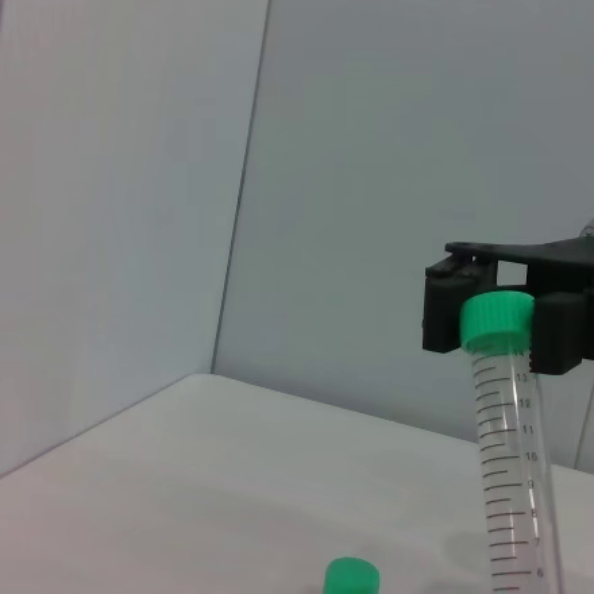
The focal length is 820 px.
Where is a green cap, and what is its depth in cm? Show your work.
Position in the image: (350, 574)
Endpoints: (326, 575), (378, 575)
Apparent span = 378 − 326 = 52 px
True span ≈ 2.0 cm
Depth = focal length × true span / apparent span = 820 × 2.0 / 52 = 31.5 cm
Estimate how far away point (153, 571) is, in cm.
49.7
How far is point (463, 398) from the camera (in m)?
0.847
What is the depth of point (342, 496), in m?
0.653
